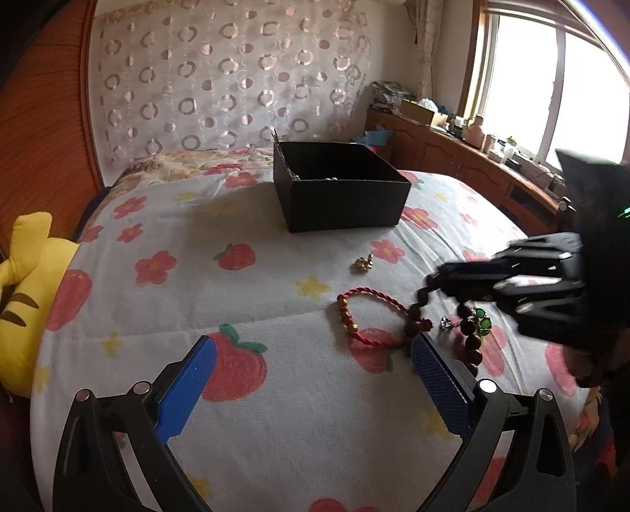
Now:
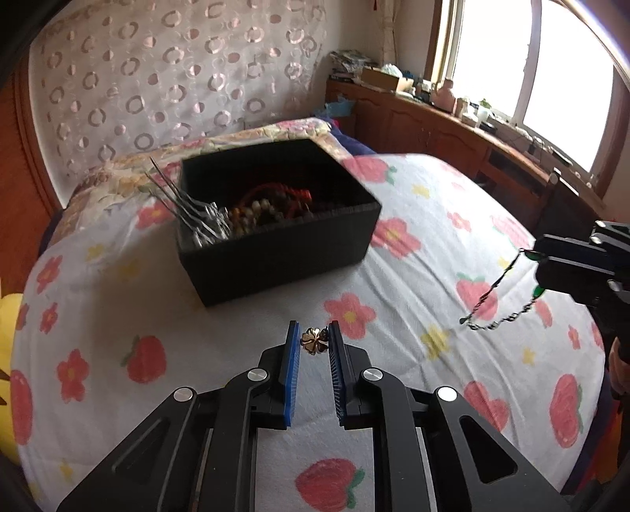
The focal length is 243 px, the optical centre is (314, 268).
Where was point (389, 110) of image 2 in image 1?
[423, 142]
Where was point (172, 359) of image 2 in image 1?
[262, 257]
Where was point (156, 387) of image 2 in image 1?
[245, 271]
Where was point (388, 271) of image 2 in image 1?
[413, 234]
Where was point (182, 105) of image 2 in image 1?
[231, 114]
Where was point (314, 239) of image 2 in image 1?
[369, 196]
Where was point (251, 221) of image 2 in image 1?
hidden
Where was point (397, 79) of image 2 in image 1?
[432, 113]
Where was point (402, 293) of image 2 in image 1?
[423, 247]
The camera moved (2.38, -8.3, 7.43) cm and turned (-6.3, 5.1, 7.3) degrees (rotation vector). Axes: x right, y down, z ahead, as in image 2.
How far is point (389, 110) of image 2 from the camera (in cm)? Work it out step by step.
In image 1: (423, 142)
Lens distortion: too large to triangulate
Estimated depth ≈ 134.1 cm
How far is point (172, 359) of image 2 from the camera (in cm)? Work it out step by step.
In image 1: (262, 257)
Lens distortion: too large to triangulate
Estimated depth ≈ 12.7 cm
